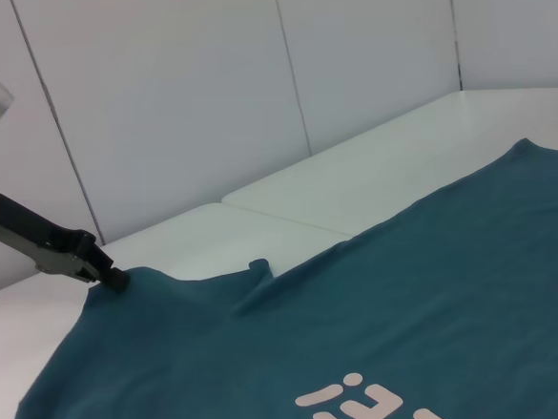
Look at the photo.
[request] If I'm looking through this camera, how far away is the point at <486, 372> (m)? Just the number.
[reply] 0.383
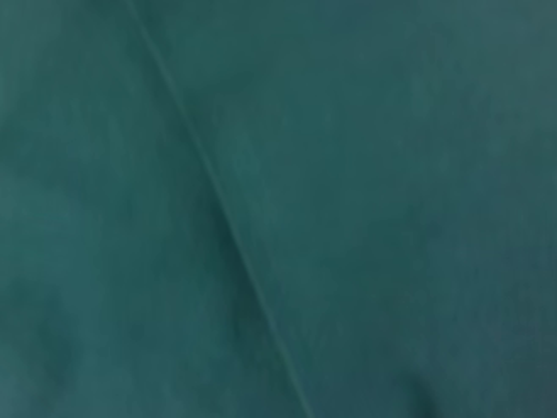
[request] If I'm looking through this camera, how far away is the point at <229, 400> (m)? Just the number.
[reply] 0.223
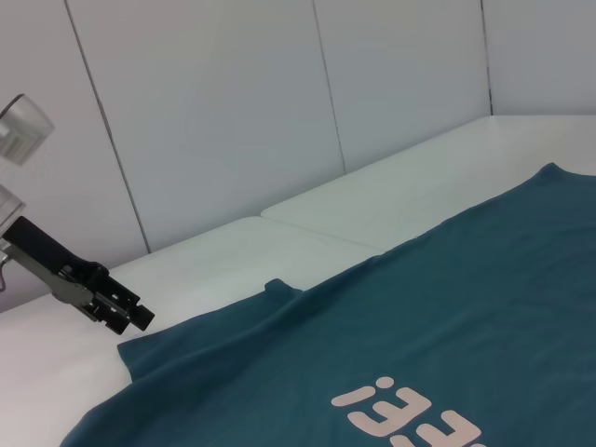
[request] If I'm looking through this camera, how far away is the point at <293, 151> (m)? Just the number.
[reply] 0.978
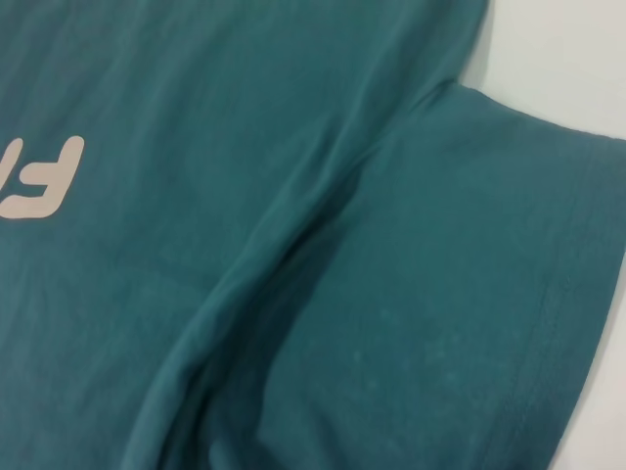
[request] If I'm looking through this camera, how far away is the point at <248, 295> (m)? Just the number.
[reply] 0.232
